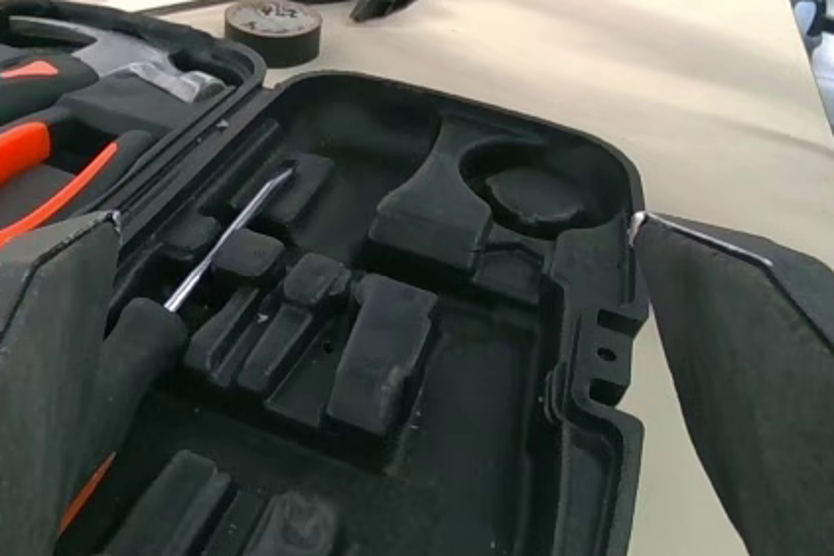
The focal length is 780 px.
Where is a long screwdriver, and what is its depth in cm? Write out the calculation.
Position in the image: (144, 346)
Opposite edges: (121, 315), (182, 352)
Size in pixels = √((182 − 121)² + (352 − 315)²) = 71 px
Real size ≈ 1.8 cm
Depth = focal length × real size ÷ size in pixels = 780 × 1.8 ÷ 71 = 19.8 cm
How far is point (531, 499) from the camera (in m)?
0.183
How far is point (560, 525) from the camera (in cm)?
16.1
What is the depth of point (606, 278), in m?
0.228
